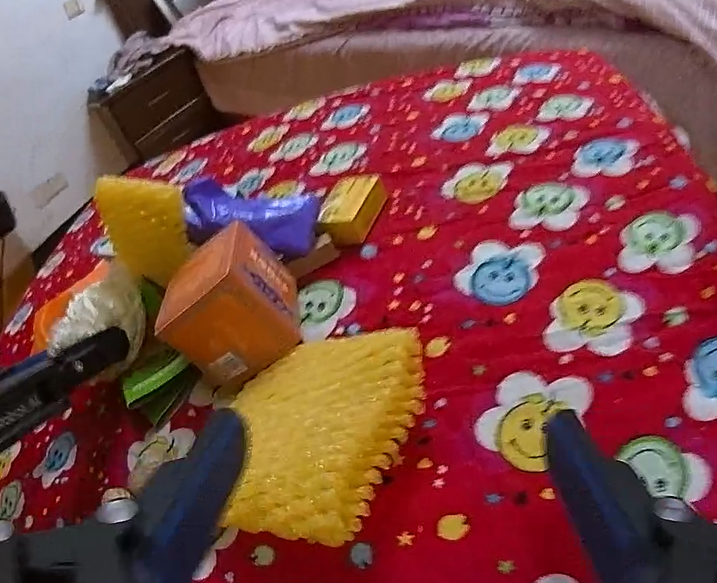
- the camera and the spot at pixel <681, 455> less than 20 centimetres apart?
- yes
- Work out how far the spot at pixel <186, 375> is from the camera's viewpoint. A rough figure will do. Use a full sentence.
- The camera is separated from the spot at pixel <186, 375> by 22 centimetres.
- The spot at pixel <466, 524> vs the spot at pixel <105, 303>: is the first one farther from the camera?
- no
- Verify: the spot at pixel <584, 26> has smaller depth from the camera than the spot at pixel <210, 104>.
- yes
